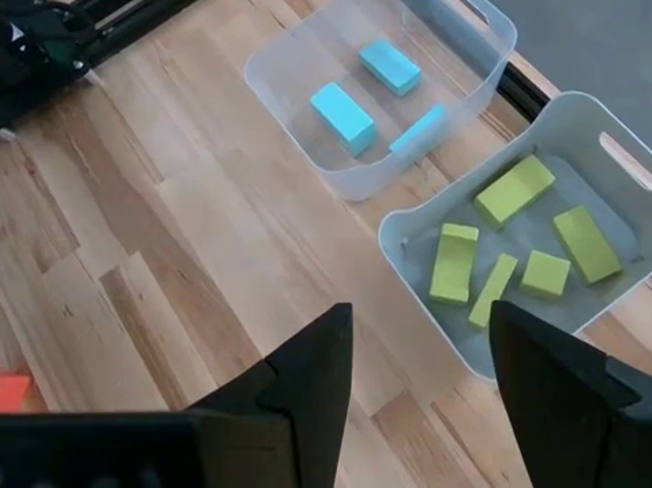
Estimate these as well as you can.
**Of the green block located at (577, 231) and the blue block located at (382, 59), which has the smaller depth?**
green block

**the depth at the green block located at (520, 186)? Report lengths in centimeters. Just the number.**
36.3

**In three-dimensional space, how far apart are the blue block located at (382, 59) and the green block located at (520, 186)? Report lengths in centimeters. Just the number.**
18.4

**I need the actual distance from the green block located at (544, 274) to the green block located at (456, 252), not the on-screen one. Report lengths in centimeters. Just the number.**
7.0

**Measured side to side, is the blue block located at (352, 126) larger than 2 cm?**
yes

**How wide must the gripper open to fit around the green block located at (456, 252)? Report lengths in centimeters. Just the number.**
2.9

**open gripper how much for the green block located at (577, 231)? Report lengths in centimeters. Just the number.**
3.2

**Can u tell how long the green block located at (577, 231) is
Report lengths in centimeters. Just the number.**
6.1

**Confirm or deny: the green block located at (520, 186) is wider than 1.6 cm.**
yes

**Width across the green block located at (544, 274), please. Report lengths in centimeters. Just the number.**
3.0

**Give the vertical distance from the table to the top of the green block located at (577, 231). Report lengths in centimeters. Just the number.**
2.3

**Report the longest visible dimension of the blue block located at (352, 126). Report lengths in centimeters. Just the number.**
6.8

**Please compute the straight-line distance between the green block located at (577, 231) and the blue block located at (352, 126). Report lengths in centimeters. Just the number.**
21.0

